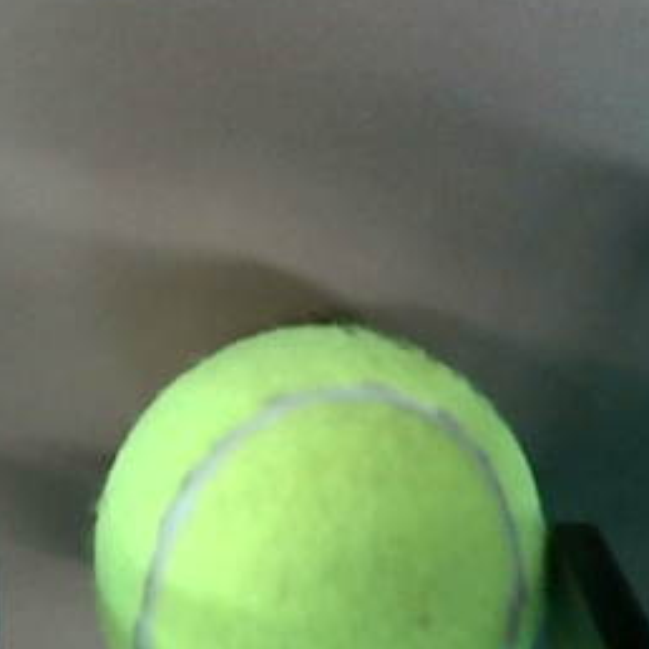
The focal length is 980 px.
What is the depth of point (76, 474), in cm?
17.1
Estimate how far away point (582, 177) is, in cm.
16.5
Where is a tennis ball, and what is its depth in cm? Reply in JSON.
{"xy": [323, 521], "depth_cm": 12.6}
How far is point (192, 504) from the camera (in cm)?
12.9
